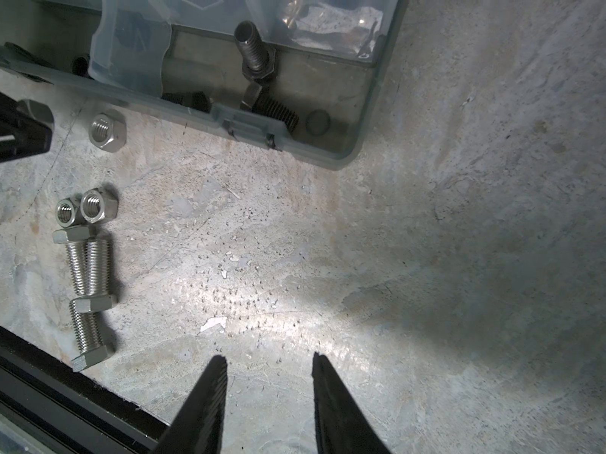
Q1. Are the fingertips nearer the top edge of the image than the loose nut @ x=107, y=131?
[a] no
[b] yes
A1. a

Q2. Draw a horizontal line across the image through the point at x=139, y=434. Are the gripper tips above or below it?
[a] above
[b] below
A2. a

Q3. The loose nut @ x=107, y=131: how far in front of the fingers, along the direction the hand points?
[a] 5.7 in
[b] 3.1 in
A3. a

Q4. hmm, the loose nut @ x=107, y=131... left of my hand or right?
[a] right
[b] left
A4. b

